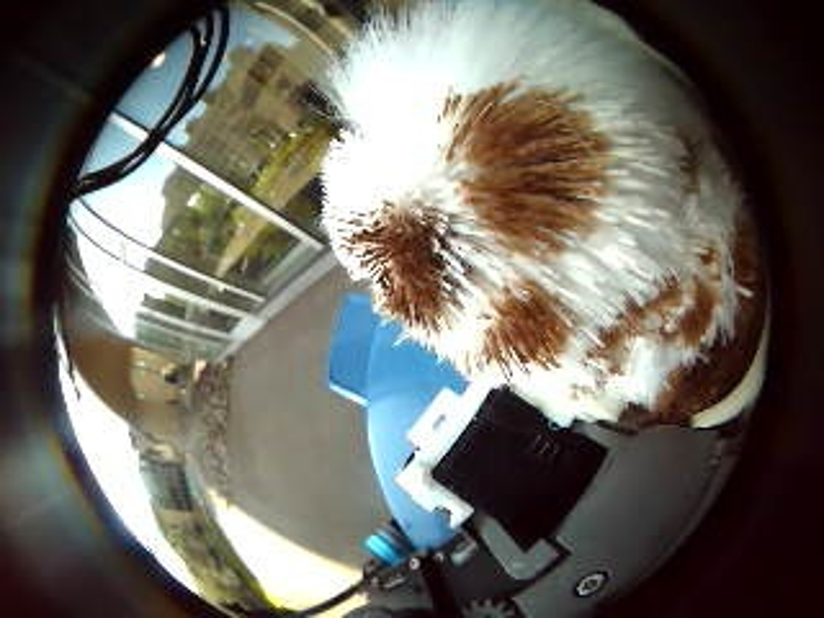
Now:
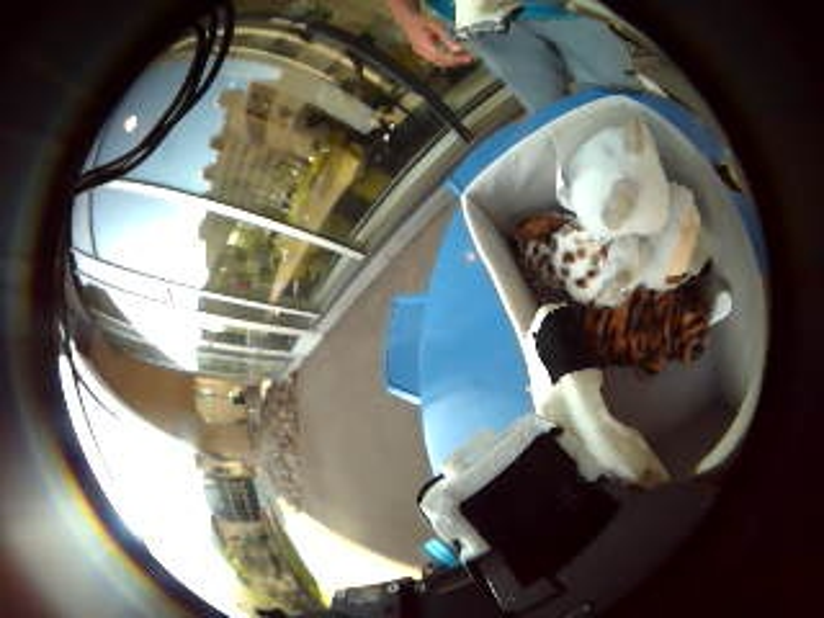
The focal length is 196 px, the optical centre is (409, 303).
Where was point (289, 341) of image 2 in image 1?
[230, 321]
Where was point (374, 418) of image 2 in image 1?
[310, 414]
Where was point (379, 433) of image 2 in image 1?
[315, 430]
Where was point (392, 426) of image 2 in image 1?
[328, 423]
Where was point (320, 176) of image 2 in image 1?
[297, 154]
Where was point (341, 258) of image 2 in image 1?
[299, 244]
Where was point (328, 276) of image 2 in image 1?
[281, 260]
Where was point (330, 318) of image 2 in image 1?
[276, 304]
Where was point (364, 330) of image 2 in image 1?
[309, 322]
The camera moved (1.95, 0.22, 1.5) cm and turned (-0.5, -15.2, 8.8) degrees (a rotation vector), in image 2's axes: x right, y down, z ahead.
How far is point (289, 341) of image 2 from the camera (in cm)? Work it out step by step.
Match in image 1: (230, 321)
Lens distortion: too large to triangulate
Depth by eye ≈ 295.1 cm
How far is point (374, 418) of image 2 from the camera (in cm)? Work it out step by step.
Match in image 1: (310, 414)
Lens distortion: too large to triangulate
Depth by eye ≈ 158.6 cm
